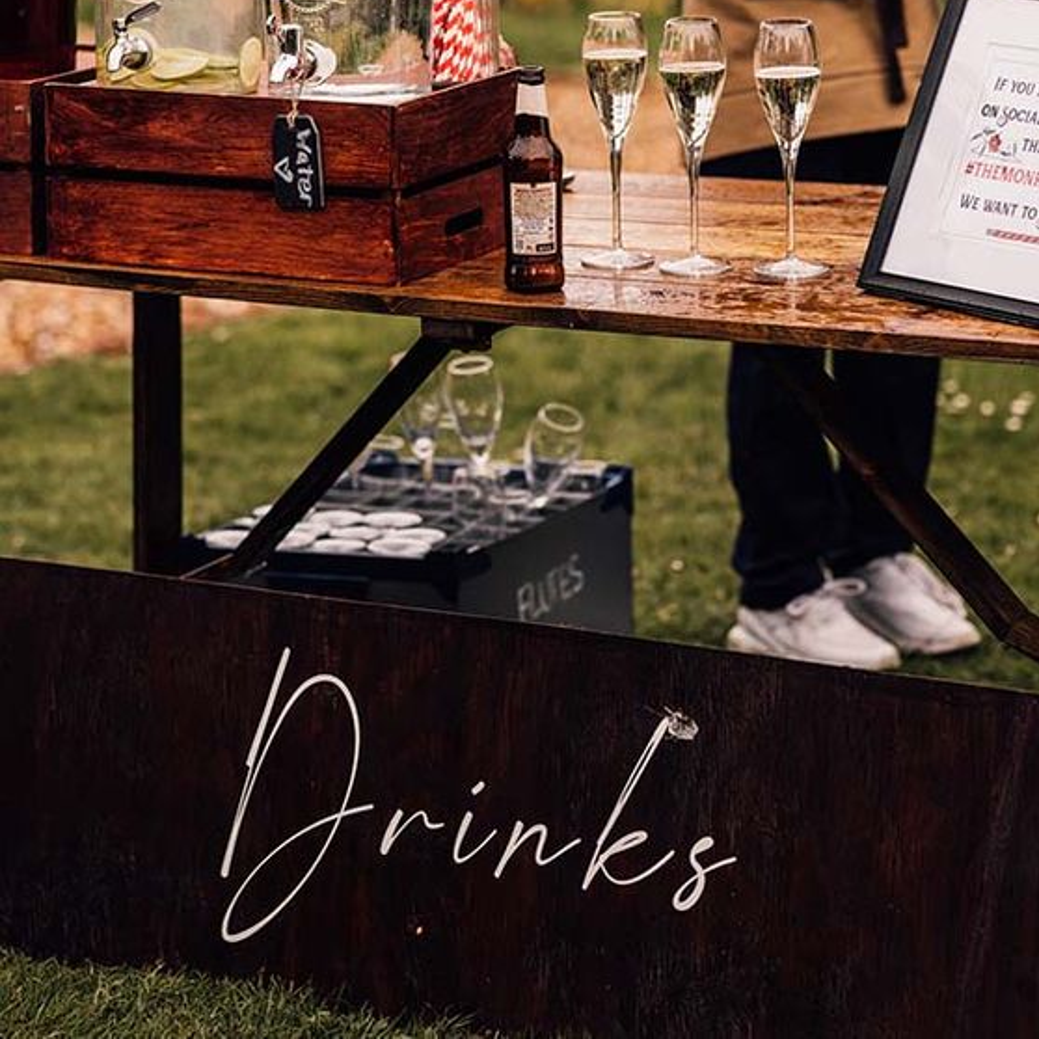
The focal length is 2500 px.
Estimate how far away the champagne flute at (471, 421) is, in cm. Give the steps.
Opposite edges: (457, 354), (488, 488)
Actual size ~ 23.2 cm
Apparent size = sqrt((488 - 457)**2 + (488 - 354)**2) = 138 px
Distance = focal length * actual size / apparent size = 2500 * 23.2 / 138 = 420.3 cm
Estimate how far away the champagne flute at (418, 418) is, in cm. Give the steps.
Opposite edges: (440, 368), (421, 474)
Actual size ~ 18.8 cm
Apparent size = sqrt((440 - 421)**2 + (474 - 368)**2) = 108 px
Distance = focal length * actual size / apparent size = 2500 * 18.8 / 108 = 435.2 cm
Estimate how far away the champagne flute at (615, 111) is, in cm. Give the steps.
Opposite edges: (618, 10), (617, 272)
Actual size ~ 32.0 cm
Apparent size = sqrt((618 - 617)**2 + (272 - 10)**2) = 262 px
Distance = focal length * actual size / apparent size = 2500 * 32.0 / 262 = 305.3 cm
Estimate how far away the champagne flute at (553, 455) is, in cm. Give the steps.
Opposite edges: (561, 403), (539, 508)
Actual size ~ 18.8 cm
Apparent size = sqrt((561 - 539)**2 + (508 - 403)**2) = 107 px
Distance = focal length * actual size / apparent size = 2500 * 18.8 / 107 = 439.3 cm
